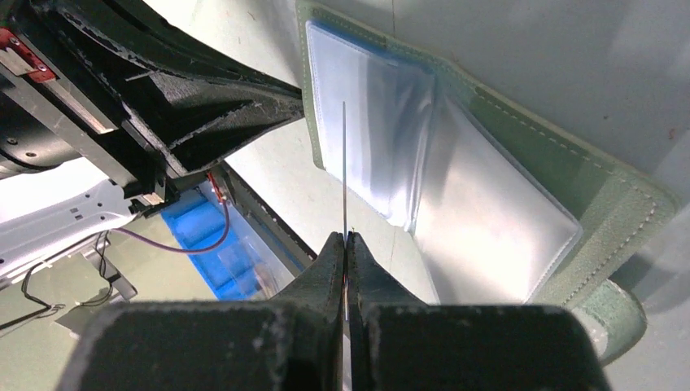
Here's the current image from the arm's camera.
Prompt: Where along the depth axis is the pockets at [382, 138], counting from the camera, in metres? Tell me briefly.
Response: Around 0.159 m.

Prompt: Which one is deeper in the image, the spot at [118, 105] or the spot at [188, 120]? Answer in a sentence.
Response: The spot at [188, 120] lies farther out.

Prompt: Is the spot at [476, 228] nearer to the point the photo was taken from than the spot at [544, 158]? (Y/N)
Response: N.

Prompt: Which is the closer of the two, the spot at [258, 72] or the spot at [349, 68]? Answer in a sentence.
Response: The spot at [349, 68] is closer.

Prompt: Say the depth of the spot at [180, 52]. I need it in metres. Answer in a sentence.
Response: Its depth is about 0.161 m.

